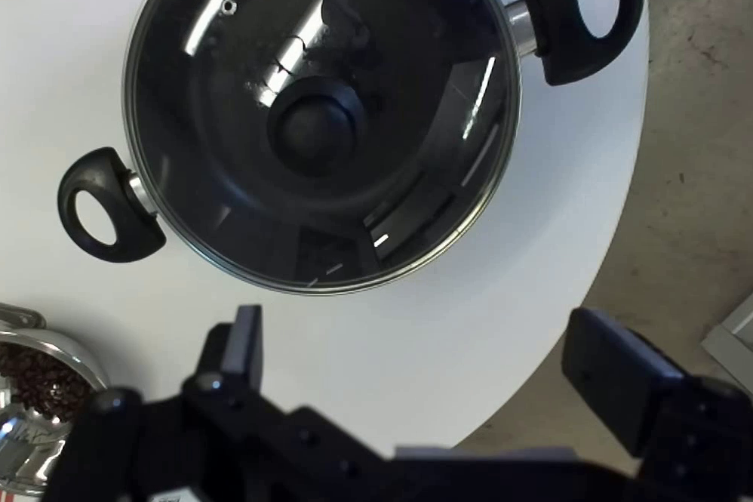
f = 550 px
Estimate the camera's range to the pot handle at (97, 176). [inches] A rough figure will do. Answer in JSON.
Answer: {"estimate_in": 15}
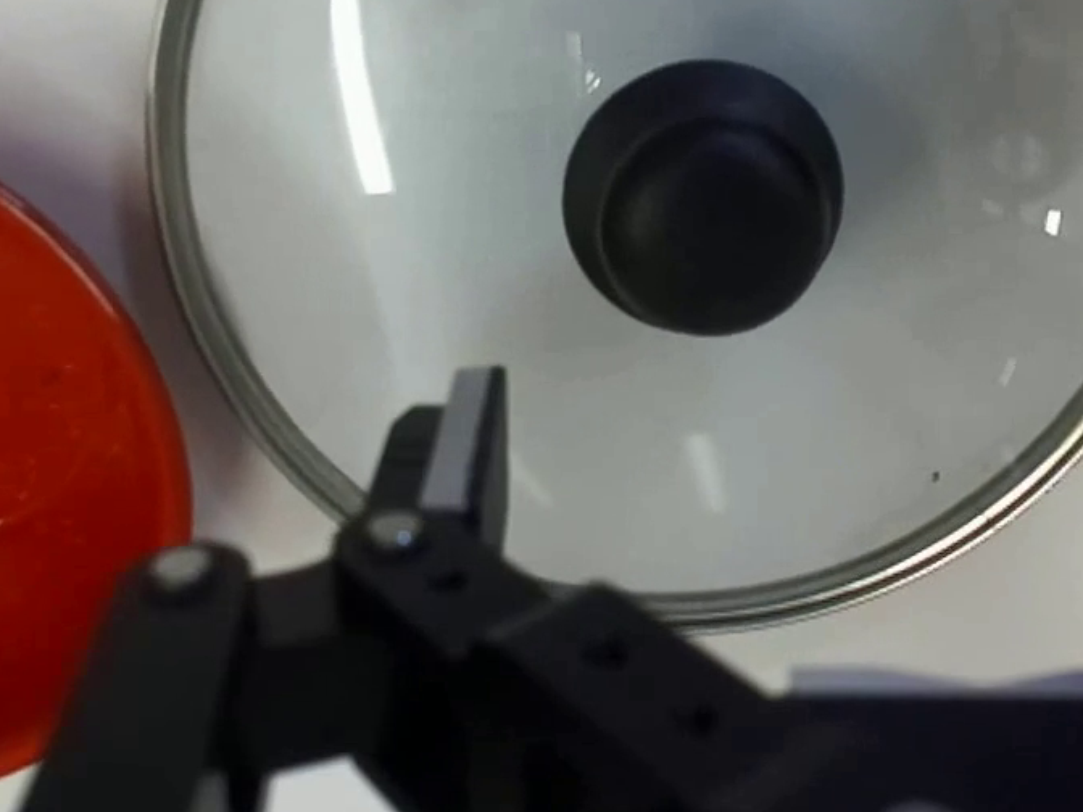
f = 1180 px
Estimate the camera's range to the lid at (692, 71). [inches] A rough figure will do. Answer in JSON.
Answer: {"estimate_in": 10}
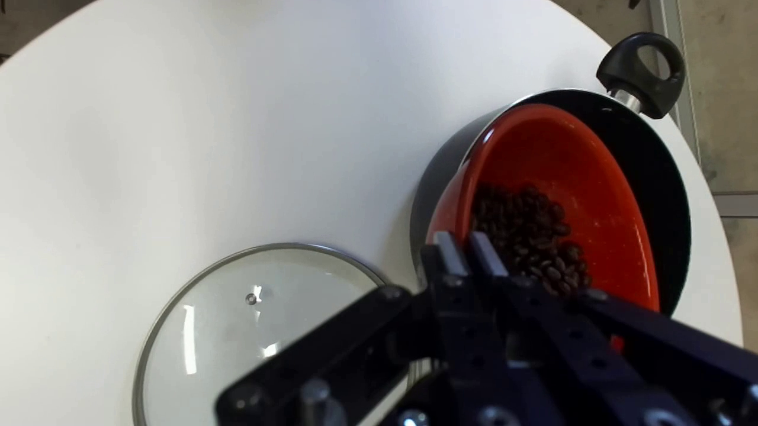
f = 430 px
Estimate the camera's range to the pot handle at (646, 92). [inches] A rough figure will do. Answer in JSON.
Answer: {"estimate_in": 15}
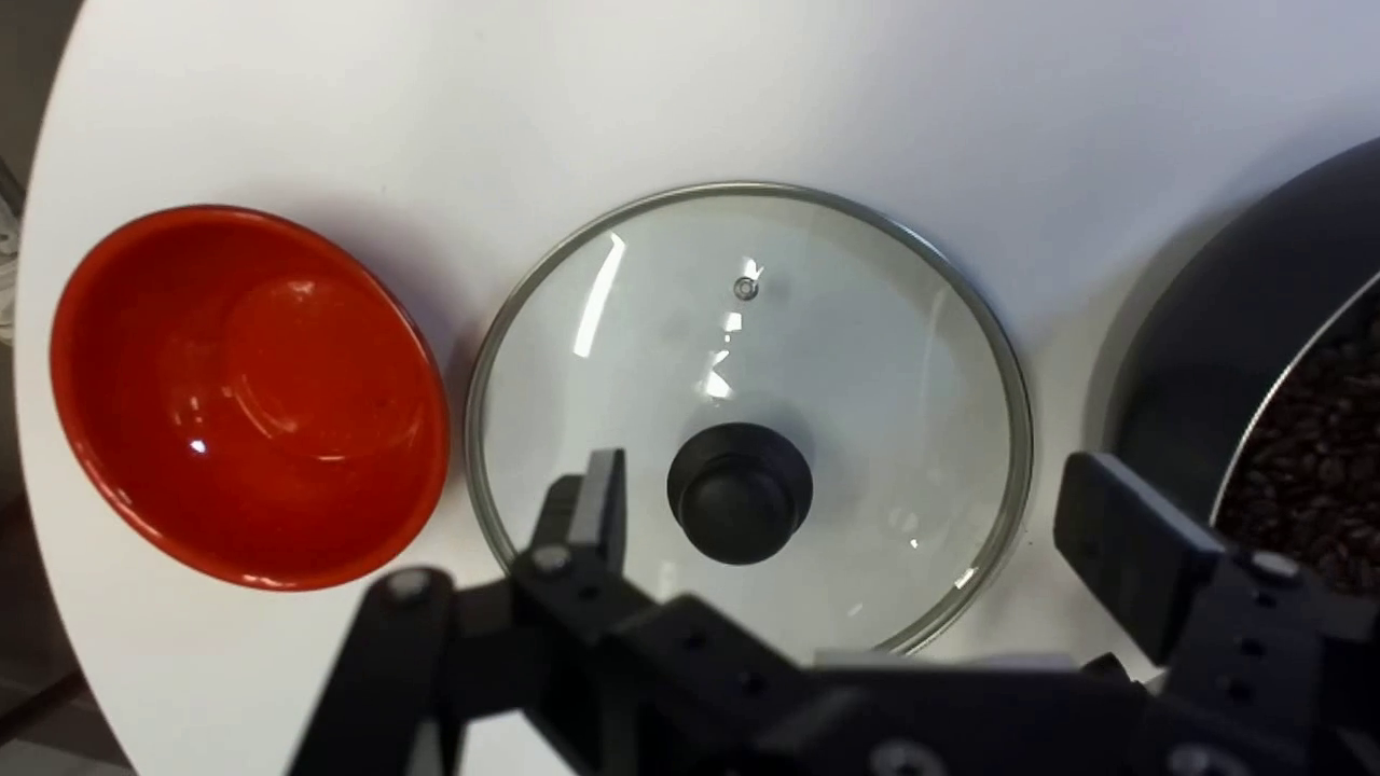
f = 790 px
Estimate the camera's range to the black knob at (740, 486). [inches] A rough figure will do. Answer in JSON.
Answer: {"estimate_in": 12}
